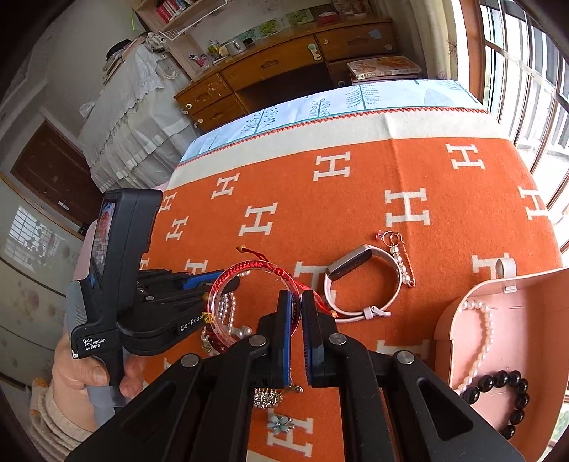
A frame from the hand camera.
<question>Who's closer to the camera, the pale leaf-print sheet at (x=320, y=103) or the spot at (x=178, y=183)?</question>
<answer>pale leaf-print sheet at (x=320, y=103)</answer>
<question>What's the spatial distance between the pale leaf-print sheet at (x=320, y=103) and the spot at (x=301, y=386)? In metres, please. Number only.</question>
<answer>0.429</answer>
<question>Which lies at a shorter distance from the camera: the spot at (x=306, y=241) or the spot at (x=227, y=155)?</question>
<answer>spot at (x=306, y=241)</answer>
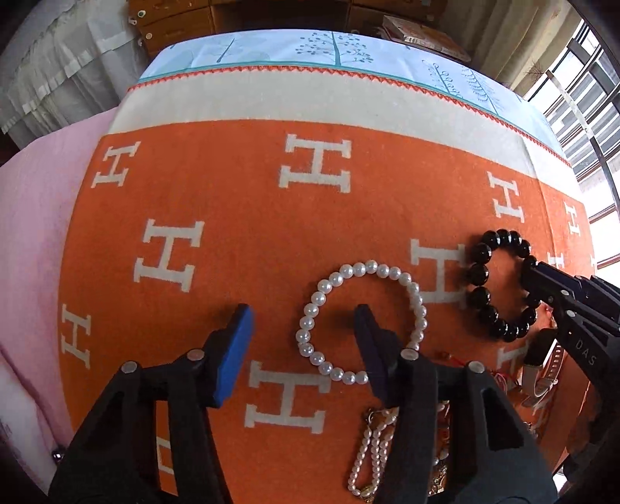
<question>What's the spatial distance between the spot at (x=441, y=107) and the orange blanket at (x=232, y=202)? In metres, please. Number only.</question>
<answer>0.211</answer>
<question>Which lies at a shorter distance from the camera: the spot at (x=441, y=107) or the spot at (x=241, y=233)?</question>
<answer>spot at (x=241, y=233)</answer>
